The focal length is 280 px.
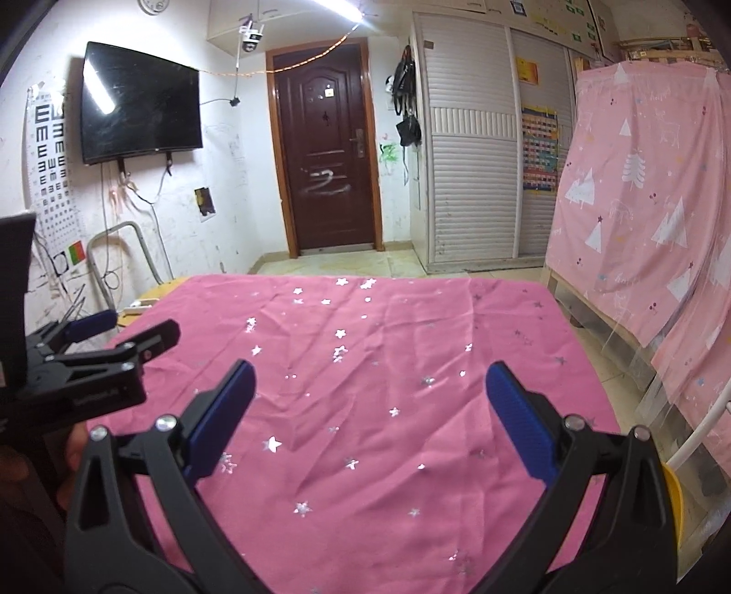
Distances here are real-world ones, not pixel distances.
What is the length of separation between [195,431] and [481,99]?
2.148 m

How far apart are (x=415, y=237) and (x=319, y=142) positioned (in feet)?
3.976

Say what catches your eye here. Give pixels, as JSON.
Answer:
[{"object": "white chair rail", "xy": [704, 434]}, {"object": "yellow bin", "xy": [675, 498]}]

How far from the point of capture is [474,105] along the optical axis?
1.541 metres

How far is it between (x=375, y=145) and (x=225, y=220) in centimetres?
139.0

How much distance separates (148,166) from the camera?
0.963m

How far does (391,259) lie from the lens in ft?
7.986

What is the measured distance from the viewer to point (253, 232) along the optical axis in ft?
7.947

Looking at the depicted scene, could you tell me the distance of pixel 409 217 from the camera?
2.519 m

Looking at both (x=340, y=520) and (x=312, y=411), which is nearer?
(x=340, y=520)

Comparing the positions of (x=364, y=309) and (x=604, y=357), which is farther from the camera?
(x=604, y=357)

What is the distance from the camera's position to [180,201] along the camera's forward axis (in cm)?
129.1

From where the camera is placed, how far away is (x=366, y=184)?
2.410m

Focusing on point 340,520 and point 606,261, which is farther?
point 606,261

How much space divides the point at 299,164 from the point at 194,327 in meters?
2.360

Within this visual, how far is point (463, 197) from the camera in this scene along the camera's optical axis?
1.852m

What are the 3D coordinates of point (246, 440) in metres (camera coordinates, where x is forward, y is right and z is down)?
(0.165, -0.089, 0.108)

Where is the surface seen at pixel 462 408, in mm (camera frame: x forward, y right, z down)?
(183, 66, 86)
